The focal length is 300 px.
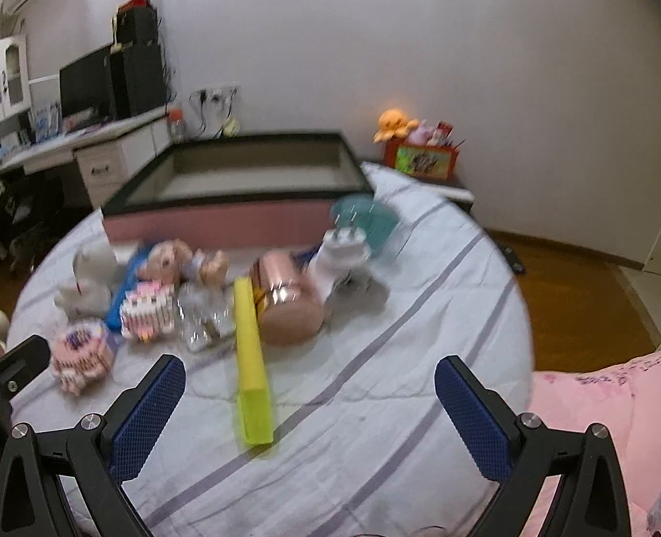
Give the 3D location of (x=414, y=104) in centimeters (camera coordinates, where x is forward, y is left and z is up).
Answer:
(126.9, -42.3, 80.2)

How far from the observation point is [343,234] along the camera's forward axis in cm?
21.3

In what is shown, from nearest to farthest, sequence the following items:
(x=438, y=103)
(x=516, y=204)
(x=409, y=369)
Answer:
(x=409, y=369)
(x=438, y=103)
(x=516, y=204)

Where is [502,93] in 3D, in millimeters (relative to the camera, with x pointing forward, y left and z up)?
(1152, -904, 896)

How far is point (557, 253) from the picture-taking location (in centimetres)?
166.1

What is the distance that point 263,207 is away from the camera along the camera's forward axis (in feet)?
0.859

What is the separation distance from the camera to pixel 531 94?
1.111 meters

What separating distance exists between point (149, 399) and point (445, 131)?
61.29 inches

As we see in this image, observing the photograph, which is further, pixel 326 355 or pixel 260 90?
pixel 260 90

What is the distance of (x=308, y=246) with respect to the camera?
0.291 meters

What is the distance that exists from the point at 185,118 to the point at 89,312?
5.086 ft

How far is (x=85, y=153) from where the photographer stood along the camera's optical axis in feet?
2.988

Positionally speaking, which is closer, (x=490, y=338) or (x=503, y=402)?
(x=503, y=402)

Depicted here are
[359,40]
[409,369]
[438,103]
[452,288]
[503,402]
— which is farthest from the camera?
[438,103]

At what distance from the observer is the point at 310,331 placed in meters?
0.199

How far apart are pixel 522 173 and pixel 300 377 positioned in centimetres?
178.7

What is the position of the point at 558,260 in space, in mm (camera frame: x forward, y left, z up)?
(1589, -1556, 61)

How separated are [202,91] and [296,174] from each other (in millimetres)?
1288

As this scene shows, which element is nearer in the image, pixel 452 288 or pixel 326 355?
pixel 326 355

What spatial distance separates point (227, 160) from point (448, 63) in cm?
128.9

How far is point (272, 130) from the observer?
1.395 metres

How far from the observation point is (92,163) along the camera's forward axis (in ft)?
3.098

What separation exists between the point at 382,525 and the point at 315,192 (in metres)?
0.252
